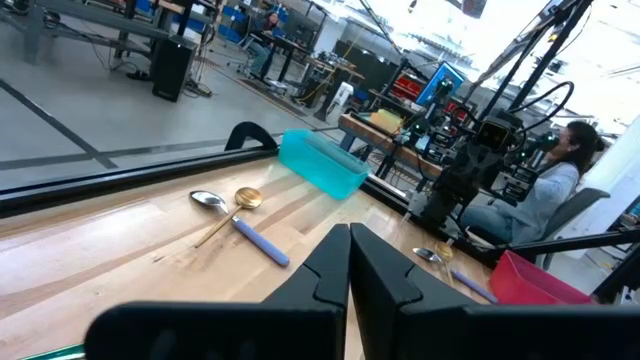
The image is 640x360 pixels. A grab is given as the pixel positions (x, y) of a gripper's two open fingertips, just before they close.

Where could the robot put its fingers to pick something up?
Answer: [[227, 192], [265, 208]]

